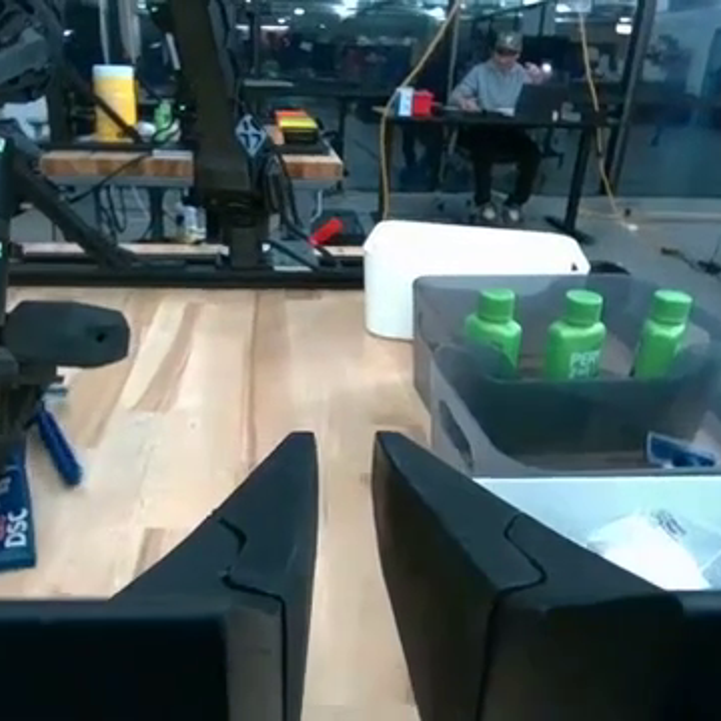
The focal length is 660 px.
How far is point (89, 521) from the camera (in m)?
0.359
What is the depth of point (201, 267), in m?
0.742
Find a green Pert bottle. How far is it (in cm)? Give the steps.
Position in the image: (491, 329)
Edges: (465, 330), (519, 330)
Size in pixels = 519 − 465 = 54 px
Physical size ≈ 3.4 cm
Distance from the camera = focal length × physical size / size in pixels = 660 × 3.4 / 54 = 41.6 cm
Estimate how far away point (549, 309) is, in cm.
53.9
